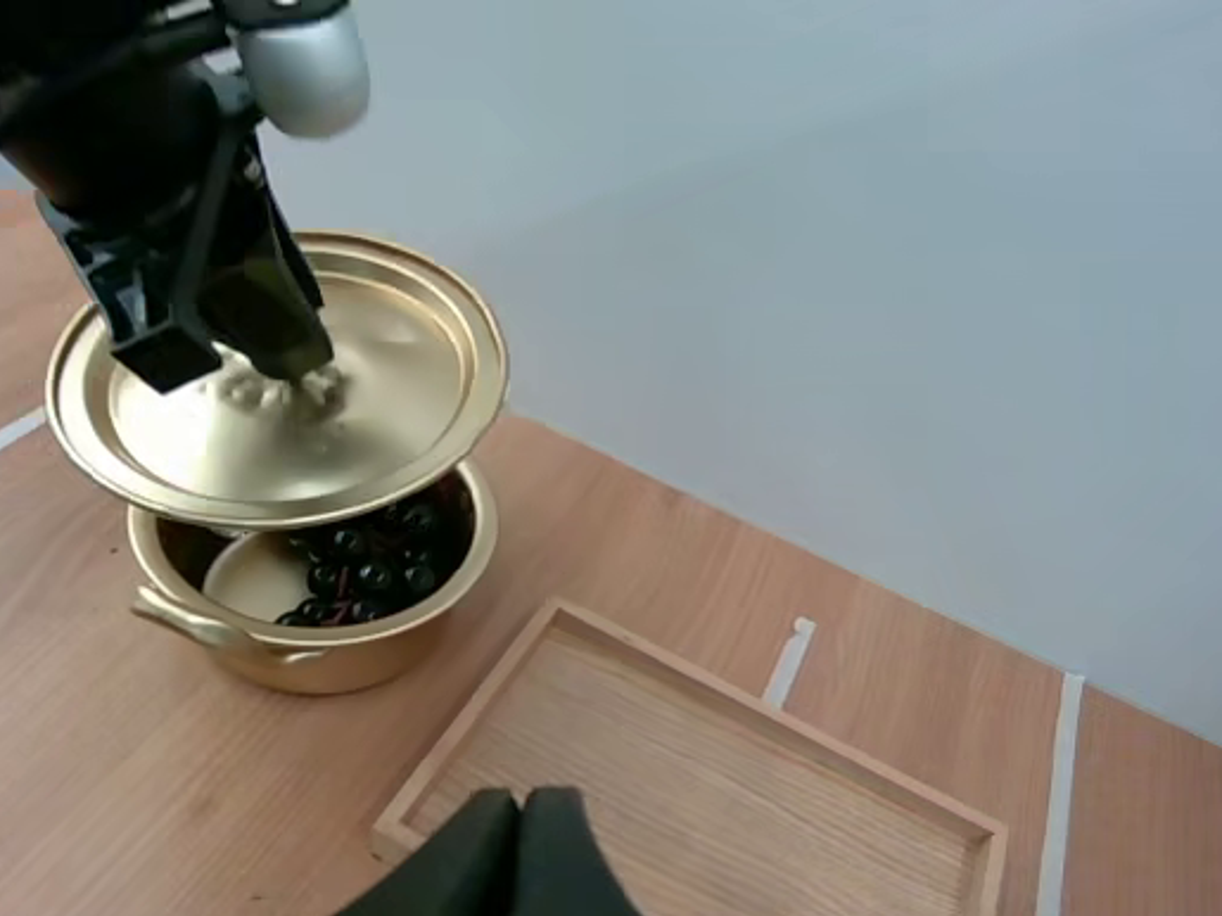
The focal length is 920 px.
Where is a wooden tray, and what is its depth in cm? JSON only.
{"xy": [826, 888], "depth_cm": 42.7}
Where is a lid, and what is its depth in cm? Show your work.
Pixel: (240, 449)
Edges: (74, 462), (491, 318)
Size in the image = √((491 − 74)² + (462 − 318)²) = 441 px
Real size ≈ 17.0 cm
Distance from the camera = focal length × real size / size in the image = 920 × 17.0 / 441 = 35.5 cm
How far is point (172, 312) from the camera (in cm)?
24.4
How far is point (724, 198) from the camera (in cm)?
46.6
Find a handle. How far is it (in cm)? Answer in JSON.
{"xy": [214, 634], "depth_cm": 35.7}
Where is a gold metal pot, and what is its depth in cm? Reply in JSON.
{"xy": [316, 663], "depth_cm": 40.8}
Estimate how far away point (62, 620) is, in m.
0.441
